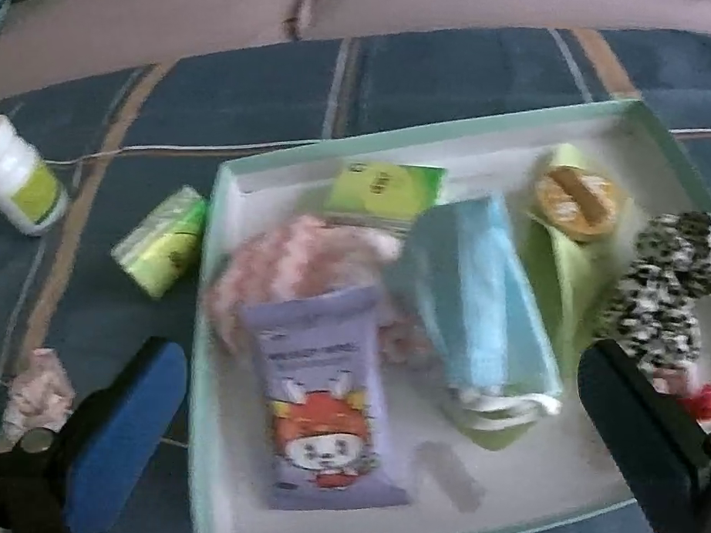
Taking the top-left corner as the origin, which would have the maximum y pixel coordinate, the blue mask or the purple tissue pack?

the purple tissue pack

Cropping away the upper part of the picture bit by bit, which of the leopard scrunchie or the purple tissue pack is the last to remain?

the purple tissue pack

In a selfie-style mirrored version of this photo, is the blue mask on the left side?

yes

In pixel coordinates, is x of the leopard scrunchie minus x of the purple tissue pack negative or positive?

positive

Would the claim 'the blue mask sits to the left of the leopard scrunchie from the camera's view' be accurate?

yes

